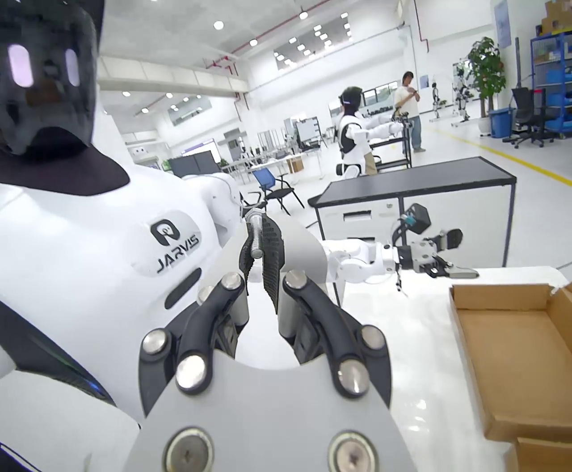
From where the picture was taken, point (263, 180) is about 2.9 m away.
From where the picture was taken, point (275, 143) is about 5.7 m away.
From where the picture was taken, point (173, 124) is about 5.9 m away.
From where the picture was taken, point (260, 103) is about 6.2 m away.
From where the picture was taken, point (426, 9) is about 4.0 m away.
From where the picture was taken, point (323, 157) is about 4.9 m away.
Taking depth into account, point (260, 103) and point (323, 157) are 2.9 m apart.
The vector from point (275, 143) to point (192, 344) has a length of 6.1 m.
